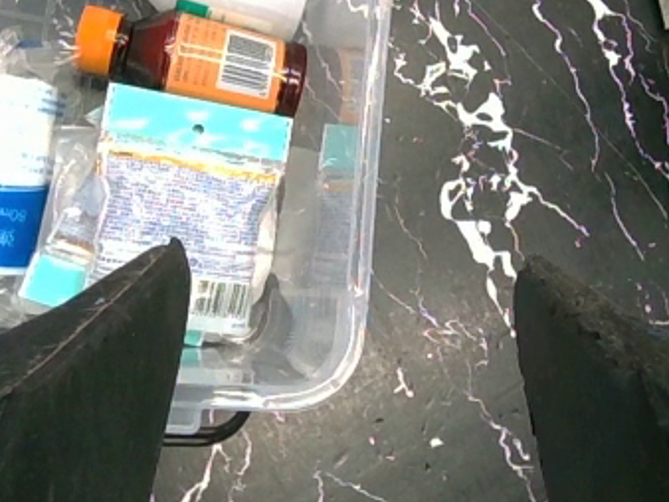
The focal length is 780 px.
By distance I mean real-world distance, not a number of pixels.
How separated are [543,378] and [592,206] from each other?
33.0 centimetres

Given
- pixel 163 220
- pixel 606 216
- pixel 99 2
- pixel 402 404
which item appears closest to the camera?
pixel 163 220

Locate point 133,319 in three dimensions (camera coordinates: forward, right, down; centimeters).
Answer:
(11.9, -3.0, 1.0)

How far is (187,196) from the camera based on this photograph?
32.6 cm

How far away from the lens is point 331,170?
0.306 m

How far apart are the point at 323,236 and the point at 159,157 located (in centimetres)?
7.8

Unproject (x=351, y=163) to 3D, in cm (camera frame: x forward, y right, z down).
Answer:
(27.3, 0.6, -3.1)

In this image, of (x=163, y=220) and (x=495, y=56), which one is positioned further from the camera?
(x=495, y=56)

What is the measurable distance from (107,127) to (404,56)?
0.536 feet

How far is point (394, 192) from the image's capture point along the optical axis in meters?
0.399

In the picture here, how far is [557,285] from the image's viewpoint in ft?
0.394

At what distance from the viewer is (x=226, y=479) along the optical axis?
1.219ft

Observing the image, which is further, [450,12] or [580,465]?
[450,12]

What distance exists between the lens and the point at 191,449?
367mm

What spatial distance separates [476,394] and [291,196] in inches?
5.64

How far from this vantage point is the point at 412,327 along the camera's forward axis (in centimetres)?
40.0

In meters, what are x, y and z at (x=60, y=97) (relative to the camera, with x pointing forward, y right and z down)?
(0.325, -0.116, -0.065)

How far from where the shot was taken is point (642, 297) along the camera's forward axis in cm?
43.9

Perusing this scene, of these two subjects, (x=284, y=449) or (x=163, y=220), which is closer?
(x=163, y=220)

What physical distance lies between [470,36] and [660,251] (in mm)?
166

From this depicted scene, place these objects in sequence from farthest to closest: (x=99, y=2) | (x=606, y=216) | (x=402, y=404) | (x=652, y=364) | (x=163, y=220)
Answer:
(x=606, y=216), (x=402, y=404), (x=99, y=2), (x=163, y=220), (x=652, y=364)

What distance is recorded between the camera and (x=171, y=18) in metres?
0.329

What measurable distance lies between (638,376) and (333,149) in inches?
8.94
